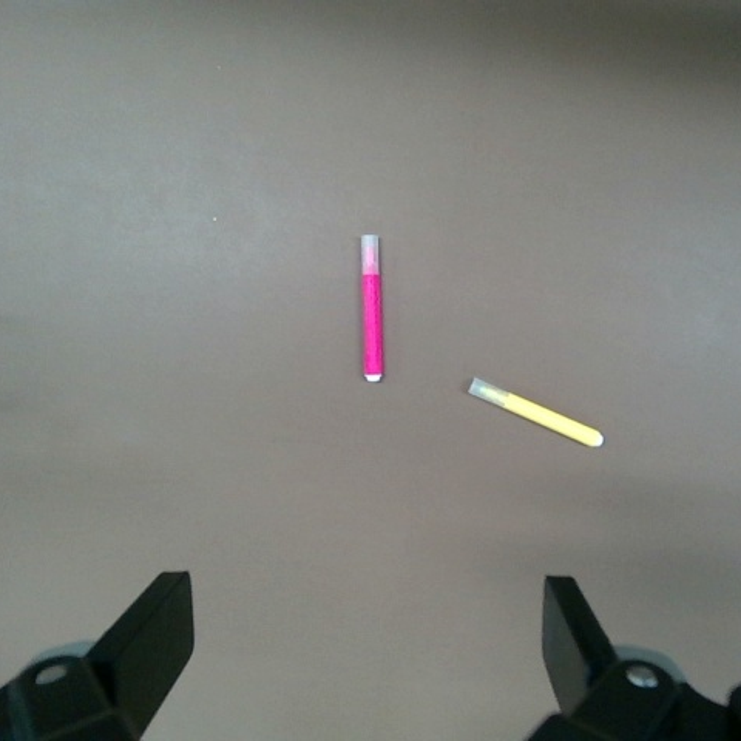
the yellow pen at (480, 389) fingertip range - 16 inches.
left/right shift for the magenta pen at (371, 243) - Left: 1 inch.
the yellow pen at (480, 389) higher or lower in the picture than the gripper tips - Higher.
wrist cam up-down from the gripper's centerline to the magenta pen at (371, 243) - Up: 5 inches.
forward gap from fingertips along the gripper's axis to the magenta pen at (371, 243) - 16 inches.
